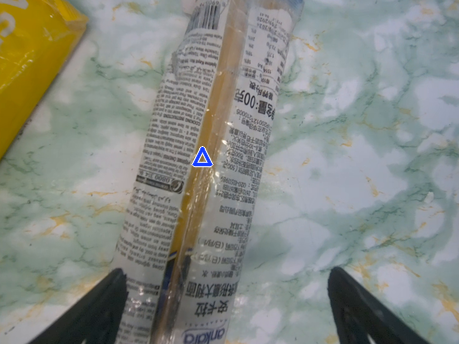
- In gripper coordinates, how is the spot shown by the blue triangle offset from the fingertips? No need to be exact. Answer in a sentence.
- In gripper coordinates, the offset from the fingertips to the spot shown by the blue triangle is 0.01 metres left, 0.03 metres up and 0.05 metres forward.
